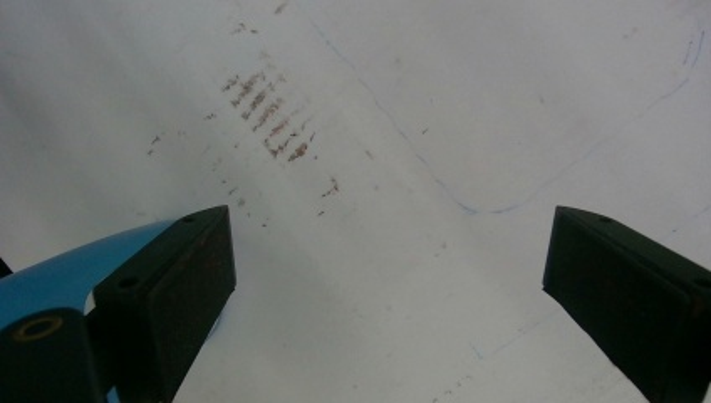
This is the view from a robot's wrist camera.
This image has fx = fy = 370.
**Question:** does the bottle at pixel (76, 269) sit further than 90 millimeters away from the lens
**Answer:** yes

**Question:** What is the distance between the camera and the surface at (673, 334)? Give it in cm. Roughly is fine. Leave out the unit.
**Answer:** 6

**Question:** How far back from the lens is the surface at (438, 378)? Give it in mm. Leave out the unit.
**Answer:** 255

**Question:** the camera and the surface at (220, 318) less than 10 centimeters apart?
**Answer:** no

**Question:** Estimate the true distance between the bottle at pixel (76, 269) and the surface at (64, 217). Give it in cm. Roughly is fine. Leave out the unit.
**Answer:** 15

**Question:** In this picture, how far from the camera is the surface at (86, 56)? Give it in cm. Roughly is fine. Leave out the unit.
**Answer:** 26

